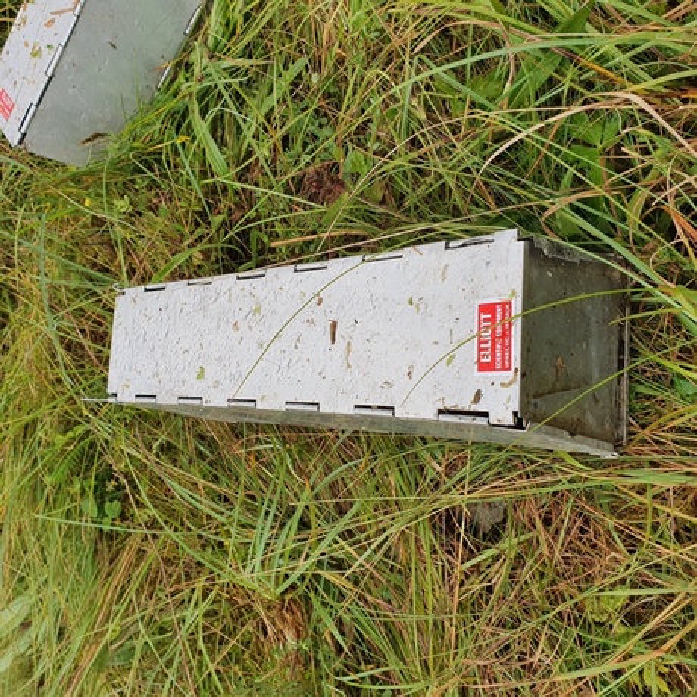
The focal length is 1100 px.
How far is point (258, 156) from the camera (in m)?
0.927
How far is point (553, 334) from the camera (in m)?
0.682
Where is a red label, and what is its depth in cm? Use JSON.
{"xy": [494, 337], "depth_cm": 66.0}
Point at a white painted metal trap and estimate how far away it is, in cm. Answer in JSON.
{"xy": [390, 344], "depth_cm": 71.2}
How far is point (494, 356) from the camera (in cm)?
65.8
